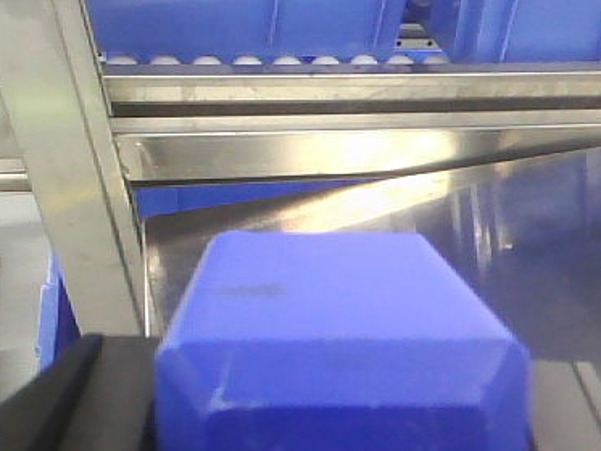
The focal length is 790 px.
Query: The point at (514, 350) or the point at (316, 62), farther from camera?
Result: The point at (316, 62), I'd say.
Query: Am I right that the point at (448, 318) is closer to the camera than the point at (50, 158), or not? (Y/N)
Result: Y
Query: Depth estimate for the point at (495, 189), please. In centimeters, please. Round it.
Result: Somewhere near 63 cm.
Query: From this vantage point, how far off is the point at (42, 166), in centimeters? Round it.
Result: About 55 cm.
Query: So how far away from us is the point at (28, 316) in this picture, in centimeters? Round it.
Result: It's 172 cm away.
